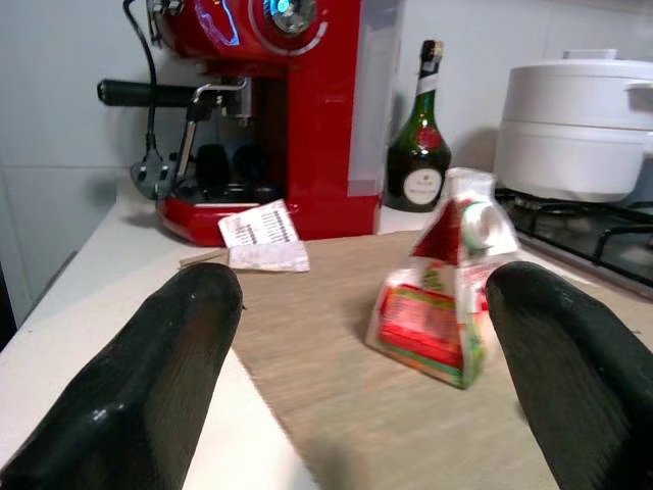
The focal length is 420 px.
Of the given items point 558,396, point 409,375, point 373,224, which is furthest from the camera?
point 373,224

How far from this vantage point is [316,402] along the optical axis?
9.02 inches

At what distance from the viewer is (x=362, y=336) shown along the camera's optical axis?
0.957ft

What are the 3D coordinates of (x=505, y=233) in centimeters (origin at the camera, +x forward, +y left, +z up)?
(26.4, -11.1, 0.9)

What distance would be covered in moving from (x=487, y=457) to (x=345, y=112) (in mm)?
352

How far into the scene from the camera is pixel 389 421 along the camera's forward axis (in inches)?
8.63

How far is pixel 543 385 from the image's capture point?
79mm

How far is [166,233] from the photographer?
0.482m

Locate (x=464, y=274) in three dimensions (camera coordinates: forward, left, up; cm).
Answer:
(23.7, -7.6, -1.5)

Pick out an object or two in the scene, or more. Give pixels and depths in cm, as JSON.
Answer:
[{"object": "carton", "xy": [444, 296], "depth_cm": 24.4}]

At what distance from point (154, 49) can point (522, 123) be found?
1.694 ft

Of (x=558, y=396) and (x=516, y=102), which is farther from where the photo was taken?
(x=516, y=102)

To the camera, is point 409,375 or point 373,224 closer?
point 409,375

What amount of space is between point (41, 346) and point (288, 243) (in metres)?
0.238

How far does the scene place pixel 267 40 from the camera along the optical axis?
1.294 feet

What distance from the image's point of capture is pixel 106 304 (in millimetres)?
320

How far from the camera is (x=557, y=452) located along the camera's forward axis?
0.075 meters

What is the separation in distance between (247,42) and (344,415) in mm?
342
